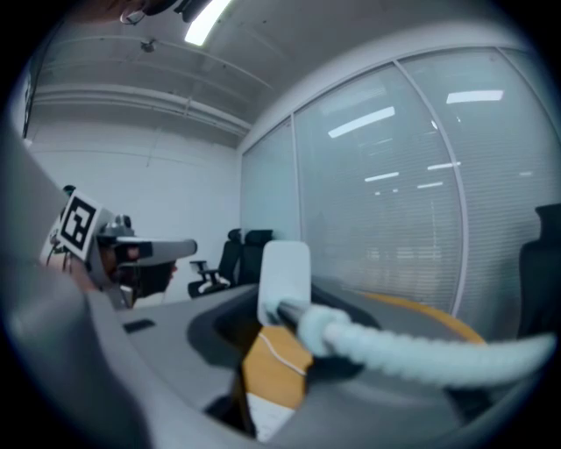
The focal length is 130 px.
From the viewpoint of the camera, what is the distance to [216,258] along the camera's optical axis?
69.72 inches

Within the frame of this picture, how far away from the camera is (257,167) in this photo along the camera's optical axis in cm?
159.9

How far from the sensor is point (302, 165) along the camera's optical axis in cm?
108.8

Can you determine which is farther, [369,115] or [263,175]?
[263,175]

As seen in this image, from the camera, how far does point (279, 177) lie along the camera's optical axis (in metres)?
1.304

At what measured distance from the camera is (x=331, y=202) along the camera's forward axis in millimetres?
896

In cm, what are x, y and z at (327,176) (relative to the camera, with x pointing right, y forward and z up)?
(32.1, 92.2, 32.6)

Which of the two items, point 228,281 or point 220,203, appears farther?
point 220,203

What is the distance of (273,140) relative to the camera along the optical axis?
1400 millimetres

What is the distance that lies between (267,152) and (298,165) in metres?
0.560

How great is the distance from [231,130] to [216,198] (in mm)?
1087

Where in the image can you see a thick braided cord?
(421,351)

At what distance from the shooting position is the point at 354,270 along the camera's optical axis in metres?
0.758

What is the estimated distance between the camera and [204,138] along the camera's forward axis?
1.741 m

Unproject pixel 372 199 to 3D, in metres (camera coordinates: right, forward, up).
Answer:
(0.526, 0.697, 0.127)

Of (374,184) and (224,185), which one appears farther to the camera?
(224,185)

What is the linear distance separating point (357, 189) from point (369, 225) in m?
0.238

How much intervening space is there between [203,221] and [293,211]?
1.331m
